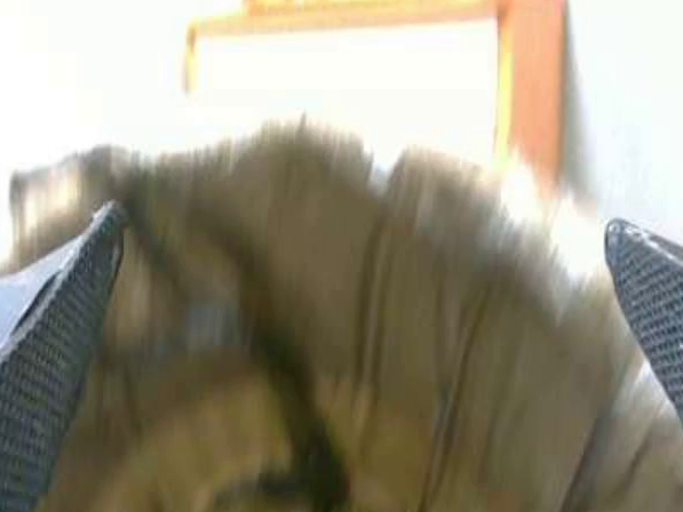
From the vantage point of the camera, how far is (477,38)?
488mm

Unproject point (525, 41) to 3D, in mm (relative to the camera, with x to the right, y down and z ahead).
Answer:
(225, -197, 684)

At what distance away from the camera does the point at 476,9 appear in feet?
1.573

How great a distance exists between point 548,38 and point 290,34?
1.100 feet

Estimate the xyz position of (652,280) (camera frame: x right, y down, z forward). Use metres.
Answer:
(0.060, 0.003, 0.109)

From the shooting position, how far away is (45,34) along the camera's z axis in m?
0.540

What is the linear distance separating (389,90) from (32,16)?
0.353 metres

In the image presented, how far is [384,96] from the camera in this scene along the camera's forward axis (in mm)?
538

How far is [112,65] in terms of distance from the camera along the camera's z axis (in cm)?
59.7

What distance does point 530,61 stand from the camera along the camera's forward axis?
687 mm

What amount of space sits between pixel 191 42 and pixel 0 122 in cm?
21.7

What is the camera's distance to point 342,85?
1.823 ft

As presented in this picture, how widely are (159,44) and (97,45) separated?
7.8 centimetres

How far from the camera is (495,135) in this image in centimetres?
50.6

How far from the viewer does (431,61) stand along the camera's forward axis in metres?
0.511

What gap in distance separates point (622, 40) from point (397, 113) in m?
0.336

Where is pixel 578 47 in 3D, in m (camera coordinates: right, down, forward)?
(0.300, -0.200, 0.711)
